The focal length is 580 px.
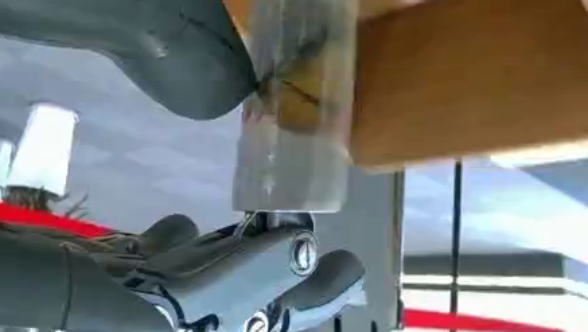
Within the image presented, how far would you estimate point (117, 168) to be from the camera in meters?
3.805

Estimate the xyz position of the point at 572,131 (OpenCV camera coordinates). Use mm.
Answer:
(79, -10, 172)

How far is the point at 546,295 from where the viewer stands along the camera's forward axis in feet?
15.177

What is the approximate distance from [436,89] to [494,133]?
28 mm

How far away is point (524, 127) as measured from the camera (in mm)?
182

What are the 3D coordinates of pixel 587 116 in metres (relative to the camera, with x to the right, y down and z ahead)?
(0.082, -0.014, 0.170)

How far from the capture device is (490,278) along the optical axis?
188.14 inches

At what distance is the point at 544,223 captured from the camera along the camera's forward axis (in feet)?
12.921

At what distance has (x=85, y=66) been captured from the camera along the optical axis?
231.8 cm

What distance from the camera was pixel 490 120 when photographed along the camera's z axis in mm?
190

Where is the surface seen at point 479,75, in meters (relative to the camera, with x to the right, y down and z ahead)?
(0.061, -0.030, 0.196)

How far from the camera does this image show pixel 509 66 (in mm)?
190

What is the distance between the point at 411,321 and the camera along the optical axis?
149.7 centimetres
